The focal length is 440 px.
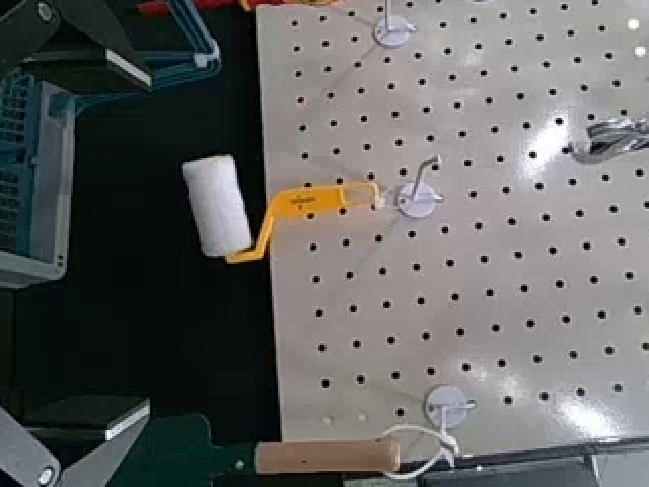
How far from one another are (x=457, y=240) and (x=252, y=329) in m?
0.20

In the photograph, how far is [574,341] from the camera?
1.103ft

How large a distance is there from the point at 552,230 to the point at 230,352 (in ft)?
0.98

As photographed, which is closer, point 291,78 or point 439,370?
point 439,370

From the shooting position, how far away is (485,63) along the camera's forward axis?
40.0cm

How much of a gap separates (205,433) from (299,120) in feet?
0.91

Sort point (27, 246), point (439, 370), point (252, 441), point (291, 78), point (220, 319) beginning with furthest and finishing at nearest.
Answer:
point (291, 78) → point (220, 319) → point (252, 441) → point (439, 370) → point (27, 246)

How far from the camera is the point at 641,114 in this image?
1.199ft

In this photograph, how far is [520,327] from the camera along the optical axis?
1.135 feet

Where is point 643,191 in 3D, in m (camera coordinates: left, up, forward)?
(-0.273, 0.044, 0.352)

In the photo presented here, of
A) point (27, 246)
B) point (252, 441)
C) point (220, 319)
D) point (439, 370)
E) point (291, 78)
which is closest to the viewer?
point (27, 246)

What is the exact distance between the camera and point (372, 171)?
0.40 m

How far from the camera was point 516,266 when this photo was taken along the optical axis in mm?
356

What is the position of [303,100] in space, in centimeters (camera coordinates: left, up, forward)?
(1.9, 13.7, 42.4)

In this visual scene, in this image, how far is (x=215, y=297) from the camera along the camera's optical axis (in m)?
0.41

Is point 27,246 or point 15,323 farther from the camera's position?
point 15,323

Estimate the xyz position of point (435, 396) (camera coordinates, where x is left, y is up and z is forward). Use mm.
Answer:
(-89, -123, 344)

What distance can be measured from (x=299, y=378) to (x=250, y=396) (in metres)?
0.05

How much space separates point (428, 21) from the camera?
0.42 m

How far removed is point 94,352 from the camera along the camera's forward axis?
41.6 cm

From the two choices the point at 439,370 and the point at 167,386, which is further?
the point at 167,386

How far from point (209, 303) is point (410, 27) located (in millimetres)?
324

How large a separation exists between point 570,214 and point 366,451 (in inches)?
10.13
